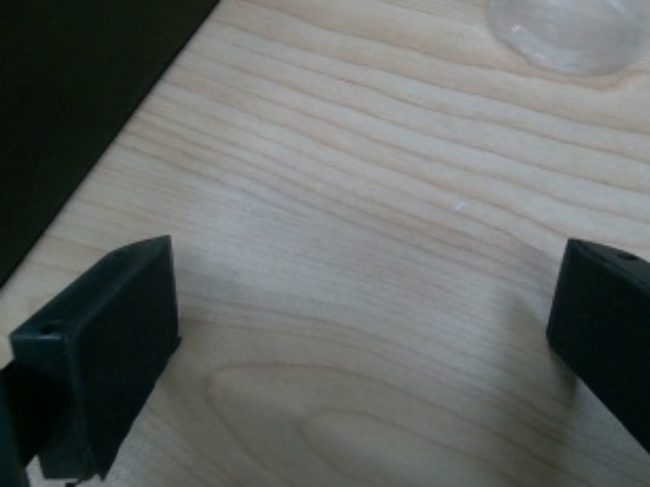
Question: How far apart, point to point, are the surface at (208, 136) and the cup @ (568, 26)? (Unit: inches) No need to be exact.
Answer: 5

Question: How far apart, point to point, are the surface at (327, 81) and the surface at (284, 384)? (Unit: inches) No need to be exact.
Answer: 3

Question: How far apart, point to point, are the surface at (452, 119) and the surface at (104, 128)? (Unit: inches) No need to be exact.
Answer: 4

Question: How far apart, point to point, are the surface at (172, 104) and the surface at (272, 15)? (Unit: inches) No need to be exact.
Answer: 2

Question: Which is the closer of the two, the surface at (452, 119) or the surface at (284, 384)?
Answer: surface at (284, 384)

